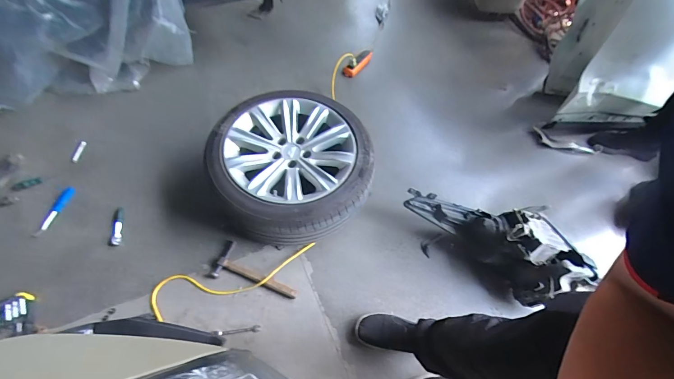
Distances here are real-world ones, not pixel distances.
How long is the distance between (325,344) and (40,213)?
120.0cm

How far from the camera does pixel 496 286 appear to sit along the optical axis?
1182 mm

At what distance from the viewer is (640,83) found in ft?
4.913

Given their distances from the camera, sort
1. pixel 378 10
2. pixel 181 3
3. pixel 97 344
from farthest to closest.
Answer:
pixel 378 10 → pixel 181 3 → pixel 97 344

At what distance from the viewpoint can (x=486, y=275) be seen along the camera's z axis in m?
1.198

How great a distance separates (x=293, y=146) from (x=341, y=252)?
1.451 feet

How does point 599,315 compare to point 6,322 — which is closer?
point 599,315

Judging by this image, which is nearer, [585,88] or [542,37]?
[585,88]

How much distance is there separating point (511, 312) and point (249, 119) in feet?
3.943

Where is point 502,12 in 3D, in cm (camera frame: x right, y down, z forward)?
(108.1, -115.5, 209.1)

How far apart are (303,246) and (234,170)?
36.8 centimetres

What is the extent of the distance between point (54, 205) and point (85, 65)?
701 millimetres

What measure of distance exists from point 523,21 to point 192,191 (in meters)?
2.238

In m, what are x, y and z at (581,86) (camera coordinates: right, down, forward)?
(1.100, -0.463, 1.437)

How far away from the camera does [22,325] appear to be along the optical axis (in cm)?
101.8

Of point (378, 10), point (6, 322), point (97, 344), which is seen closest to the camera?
point (97, 344)

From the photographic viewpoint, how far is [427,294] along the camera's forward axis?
1.154 m

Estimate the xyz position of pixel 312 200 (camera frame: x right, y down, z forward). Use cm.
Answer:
(-8.2, 3.5, 106.1)

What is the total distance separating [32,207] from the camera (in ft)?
4.088

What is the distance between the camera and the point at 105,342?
34.7 cm

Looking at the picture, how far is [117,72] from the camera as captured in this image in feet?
5.190

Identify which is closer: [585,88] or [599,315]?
[599,315]

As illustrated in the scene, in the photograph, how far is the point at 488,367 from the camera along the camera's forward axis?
2.015ft
